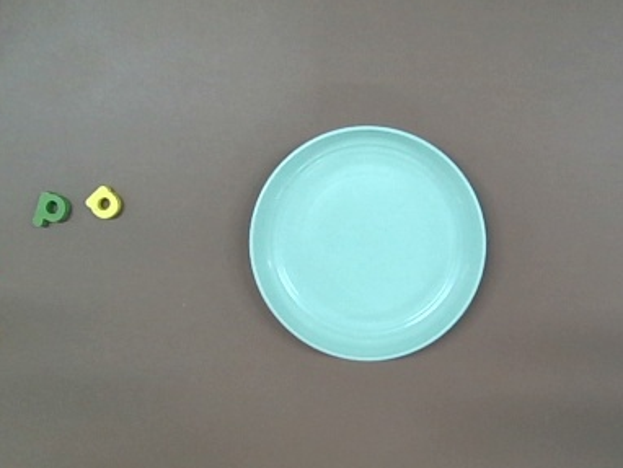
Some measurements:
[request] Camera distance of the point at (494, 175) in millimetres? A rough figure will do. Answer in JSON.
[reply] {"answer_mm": 534}
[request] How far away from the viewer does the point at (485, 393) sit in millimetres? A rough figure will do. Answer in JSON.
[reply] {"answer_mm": 553}
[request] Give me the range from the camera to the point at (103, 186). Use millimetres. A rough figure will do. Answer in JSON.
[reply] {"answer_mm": 574}
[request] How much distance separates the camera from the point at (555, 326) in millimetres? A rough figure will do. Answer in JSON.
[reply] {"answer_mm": 539}
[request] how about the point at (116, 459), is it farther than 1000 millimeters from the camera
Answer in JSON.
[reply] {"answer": false}
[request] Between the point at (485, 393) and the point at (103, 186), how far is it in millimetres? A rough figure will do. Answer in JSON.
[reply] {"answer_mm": 384}
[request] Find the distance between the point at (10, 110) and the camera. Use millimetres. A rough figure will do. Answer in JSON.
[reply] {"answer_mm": 582}
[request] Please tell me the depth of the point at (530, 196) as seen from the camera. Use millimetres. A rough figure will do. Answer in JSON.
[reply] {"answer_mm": 532}
